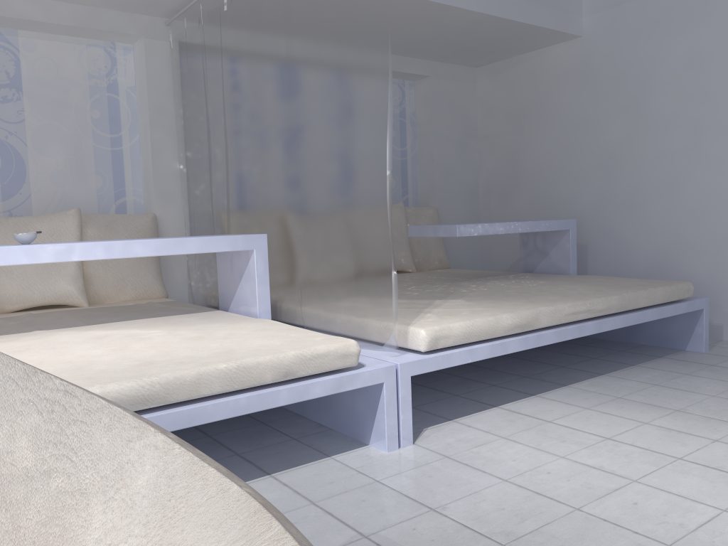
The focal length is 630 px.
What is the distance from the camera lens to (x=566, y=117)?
4.51 meters

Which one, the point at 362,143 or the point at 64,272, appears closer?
the point at 362,143

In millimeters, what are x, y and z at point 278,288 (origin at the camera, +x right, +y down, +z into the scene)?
(-388, 73, 2858)

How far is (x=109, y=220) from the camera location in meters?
3.45

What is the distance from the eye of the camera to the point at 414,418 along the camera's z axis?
8.24 ft

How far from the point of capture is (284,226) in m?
2.67

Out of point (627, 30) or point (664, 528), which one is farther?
point (627, 30)

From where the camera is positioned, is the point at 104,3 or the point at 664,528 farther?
the point at 104,3

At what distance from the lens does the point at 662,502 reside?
171cm

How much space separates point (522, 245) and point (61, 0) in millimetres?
3119

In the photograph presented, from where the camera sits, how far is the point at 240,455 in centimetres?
218

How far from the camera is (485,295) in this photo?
3.12 metres

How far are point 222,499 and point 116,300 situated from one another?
292cm

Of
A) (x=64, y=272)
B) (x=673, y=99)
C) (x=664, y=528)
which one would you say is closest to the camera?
(x=664, y=528)

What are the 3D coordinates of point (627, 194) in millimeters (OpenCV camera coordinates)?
(1747, -521, 4182)

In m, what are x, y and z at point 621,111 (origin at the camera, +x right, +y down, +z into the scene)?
(1.70, -1.07, 4.17)

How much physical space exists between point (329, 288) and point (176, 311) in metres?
0.90

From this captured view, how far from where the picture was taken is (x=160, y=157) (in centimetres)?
367

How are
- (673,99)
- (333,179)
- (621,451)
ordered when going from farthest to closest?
(673,99)
(333,179)
(621,451)

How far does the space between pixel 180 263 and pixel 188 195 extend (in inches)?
17.1

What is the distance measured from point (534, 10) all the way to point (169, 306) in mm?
2914

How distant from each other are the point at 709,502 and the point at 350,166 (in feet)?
4.99

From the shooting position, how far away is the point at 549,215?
4697 mm
